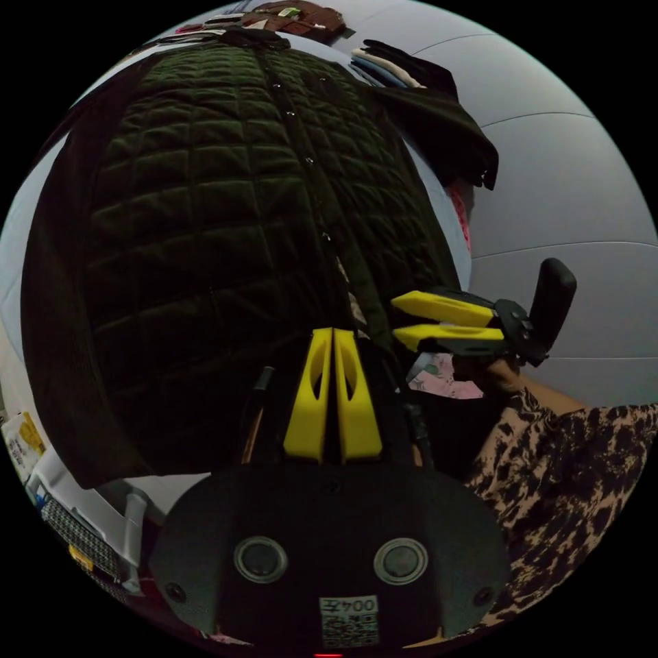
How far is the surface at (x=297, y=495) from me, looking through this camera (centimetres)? Approximately 4.3 cm
